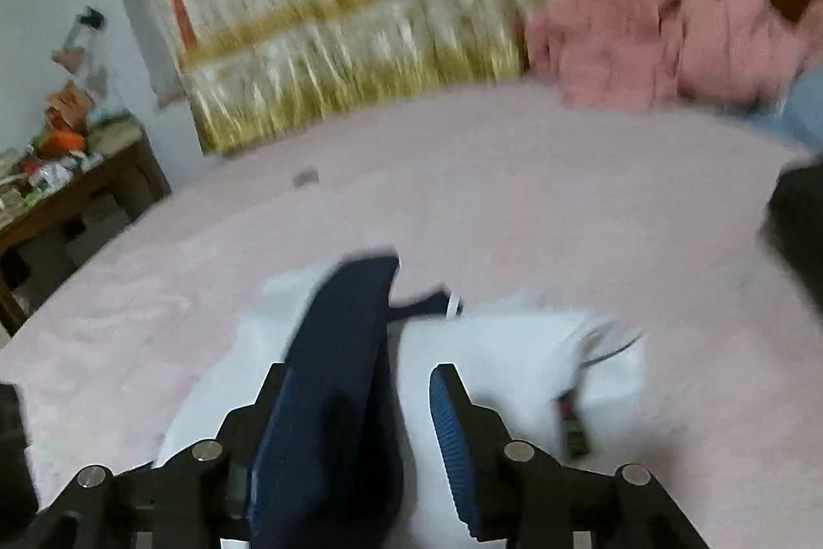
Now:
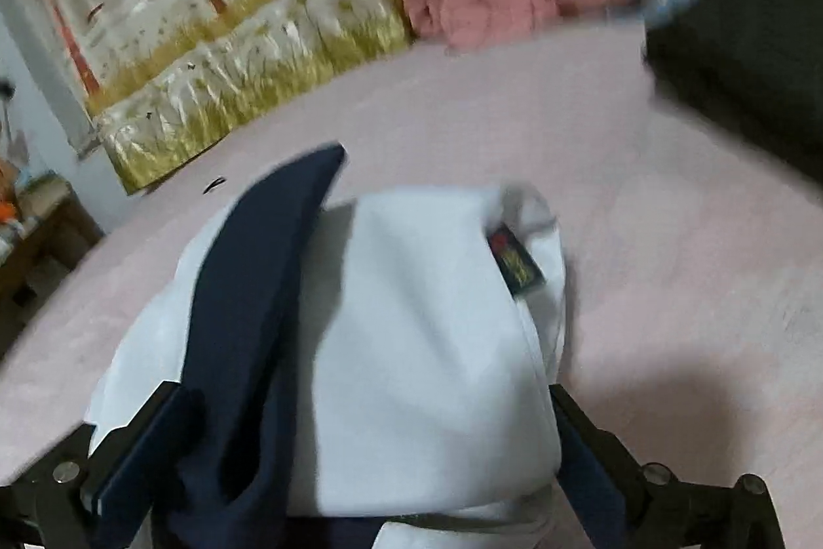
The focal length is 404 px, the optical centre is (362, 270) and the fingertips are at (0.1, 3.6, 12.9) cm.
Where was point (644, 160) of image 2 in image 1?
[738, 303]
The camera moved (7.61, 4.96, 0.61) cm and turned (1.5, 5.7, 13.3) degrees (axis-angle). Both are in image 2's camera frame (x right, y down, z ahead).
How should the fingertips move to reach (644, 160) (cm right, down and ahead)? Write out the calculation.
Match in image 1: (738, 303)
Lens distortion: too large to triangulate
Depth ≈ 22.3 cm
Right of the camera ≈ 19.6 cm
Down from the camera ≈ -7.6 cm
Offset = (right, down, depth) − fingertips = (19.6, -7.6, 22.3) − (0.1, 3.6, 12.9) = (19.5, -11.2, 9.4) cm
Is that point where the fingertips would close? no
